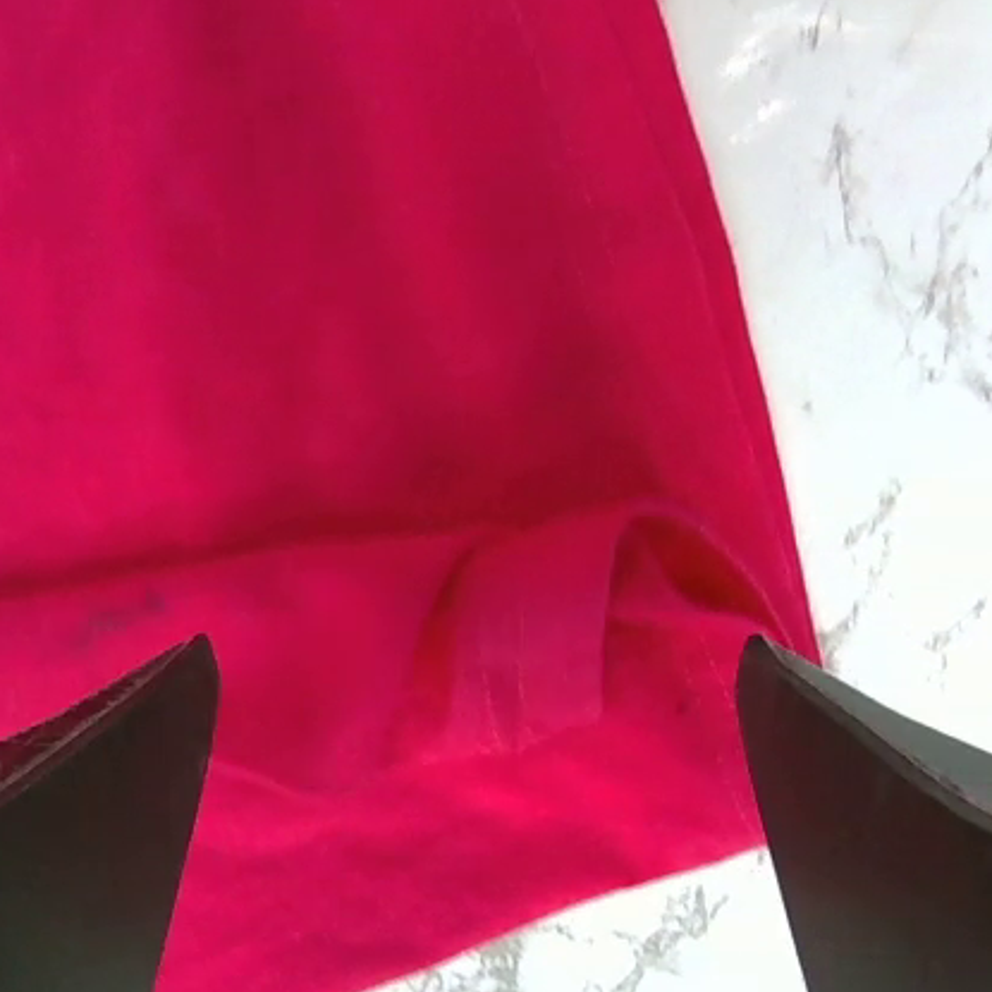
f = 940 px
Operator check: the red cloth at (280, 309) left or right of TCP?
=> Left.
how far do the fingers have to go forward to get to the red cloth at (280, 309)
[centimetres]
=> 6.2 cm.
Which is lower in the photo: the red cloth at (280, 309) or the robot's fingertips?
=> The robot's fingertips.
